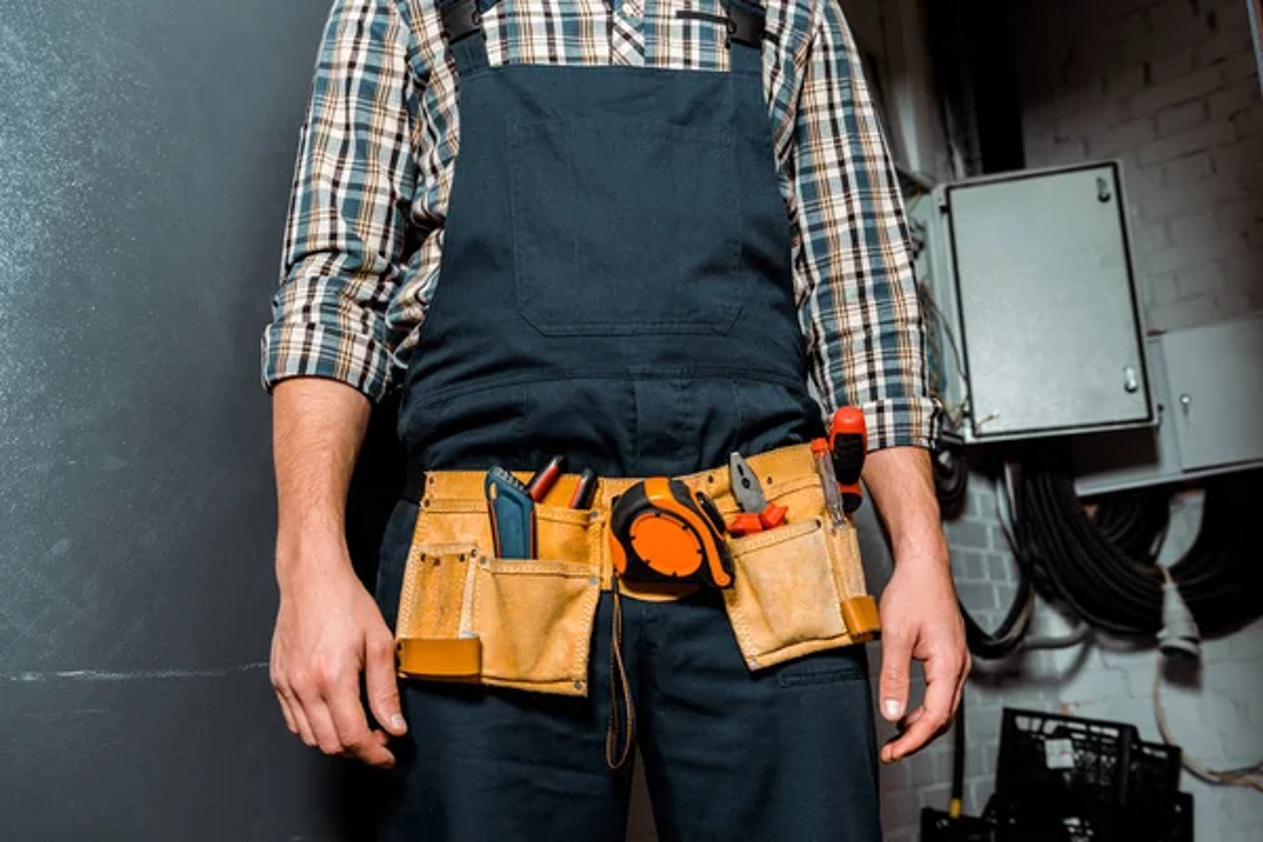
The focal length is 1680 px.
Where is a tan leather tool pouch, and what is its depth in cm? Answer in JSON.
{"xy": [499, 600], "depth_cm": 149.7}
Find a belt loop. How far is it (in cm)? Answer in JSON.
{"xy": [619, 699], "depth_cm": 151.4}
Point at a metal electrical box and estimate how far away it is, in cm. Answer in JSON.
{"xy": [1036, 306], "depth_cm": 304.6}
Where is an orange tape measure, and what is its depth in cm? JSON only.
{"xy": [670, 535], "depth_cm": 148.4}
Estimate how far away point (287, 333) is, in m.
1.553
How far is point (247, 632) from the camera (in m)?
1.683
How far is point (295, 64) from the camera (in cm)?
183.0
